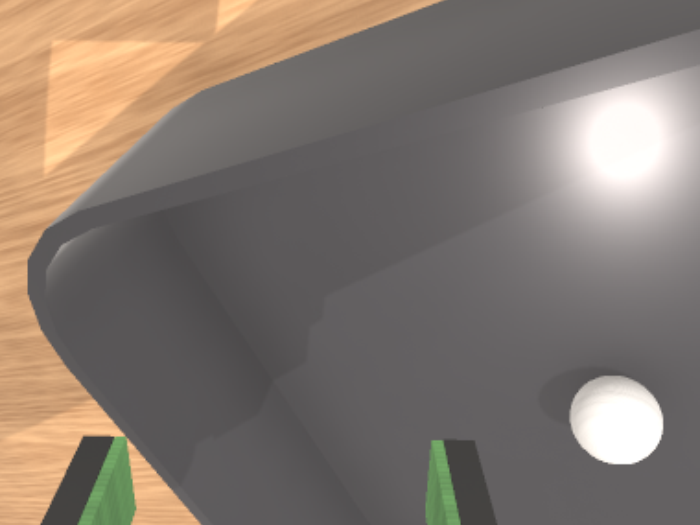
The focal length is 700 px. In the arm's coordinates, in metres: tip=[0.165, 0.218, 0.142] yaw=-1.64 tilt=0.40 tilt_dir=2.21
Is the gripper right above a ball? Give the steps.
Ball: pixel (616, 420)
Spot straight below the gripper: (406, 182)
Gap right in the image ~ 0.082 m
Gap up in the image ~ -0.061 m
Image right, in the arm's axes = (cos(yaw), sin(yaw)) = (cos(-1.64), sin(-1.64)) = (-0.069, -0.998)
Image up, in the arm's axes = (-sin(yaw), cos(yaw)) = (0.998, -0.069)
Move = gap right * image right + gap up * image up = 0.082 * (-0.069, -0.998) + (-0.061) * (0.998, -0.069) = (-0.067, -0.078) m
Target = tip + move = (0.165, 0.218) + (-0.067, -0.078) = (0.098, 0.140) m
Distance to move = sqrt((-0.067)**2 + (-0.078)**2) = 0.103 m
Lined up (within 0.02 m)? 0.103 >= 0.02, so no
